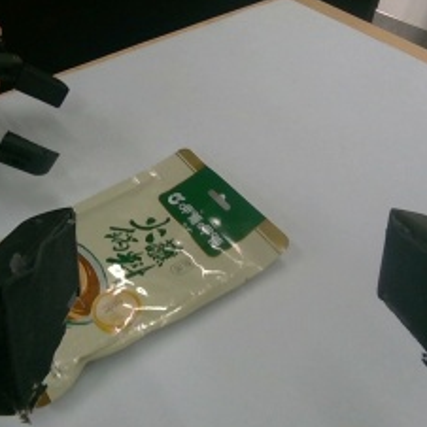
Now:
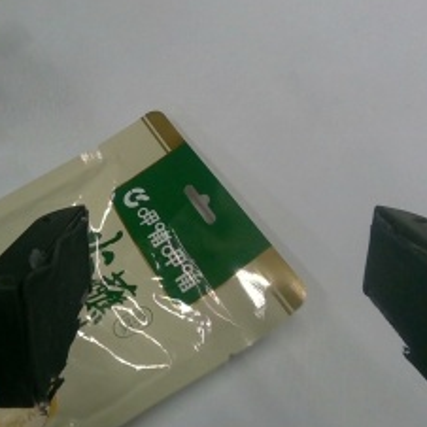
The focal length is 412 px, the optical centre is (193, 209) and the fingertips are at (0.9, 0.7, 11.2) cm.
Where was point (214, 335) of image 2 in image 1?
[234, 270]
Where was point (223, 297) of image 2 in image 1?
[238, 249]
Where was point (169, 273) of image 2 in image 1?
[203, 238]
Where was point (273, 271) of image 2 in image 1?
[267, 232]
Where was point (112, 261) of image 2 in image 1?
[165, 234]
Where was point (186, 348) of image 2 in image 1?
[217, 278]
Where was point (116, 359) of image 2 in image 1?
[175, 286]
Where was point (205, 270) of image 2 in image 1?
[226, 235]
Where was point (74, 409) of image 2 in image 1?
[151, 312]
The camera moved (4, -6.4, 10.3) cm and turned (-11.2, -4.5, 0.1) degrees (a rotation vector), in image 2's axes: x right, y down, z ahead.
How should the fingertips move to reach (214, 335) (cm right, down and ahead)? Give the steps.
In image 1: (234, 270)
Lens distortion: small
With the camera's turn undone = (234, 270) rotated by (11.2, 4.5, -0.1) degrees = (267, 189)
Parallax in y = 189 - 335 = -146 px
Pixels from centre = 189 - 209 = -20 px
Depth = (focal length * move down - pixels from centre * move ahead) / parallax = (412 * (-6.4) - (-20) * 10.3) / (-146) = (-2636.8 - (-206)) / (-146) = -2430.8 / (-146) = 16.6 cm
Right of the camera = (x - centre x) * depth / focal length = (214 - 193) * 16.6 / 412 = 0.8 cm
Down from the camera = (y - centre y) * depth / focal length = (335 - 209) * 16.6 / 412 = 5.1 cm
From the fingertips = (right, down, depth) - fingertips = (0.8, 5.1, 16.6) - (0.9, 0.7, 11.2) = (-0.1, 4.4, 5.4) cm
Would closing now pinch that exact spot? no
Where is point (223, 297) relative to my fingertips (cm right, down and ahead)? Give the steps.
In image 1: (238, 249)
Lens distortion: small
With the camera's turn undone = (238, 249) rotated by (11.2, 4.5, -0.1) degrees = (271, 168)
Parallax in y = 168 - 297 = -129 px
Pixels from centre = 168 - 209 = -41 px
Depth = (focal length * move down - pixels from centre * move ahead) / parallax = (412 * (-6.4) - (-41) * 10.3) / (-129) = (-2636.8 - (-422.3)) / (-129) = -2214.5 / (-129) = 17.2 cm
Right of the camera = (x - centre x) * depth / focal length = (223 - 193) * 17.2 / 412 = 1.3 cm
Down from the camera = (y - centre y) * depth / focal length = (297 - 209) * 17.2 / 412 = 3.7 cm
From the fingertips = (right, down, depth) - fingertips = (1.3, 3.7, 17.2) - (0.9, 0.7, 11.2) = (0.4, 3.0, 6.0) cm
Would closing now pinch that exact spot? no
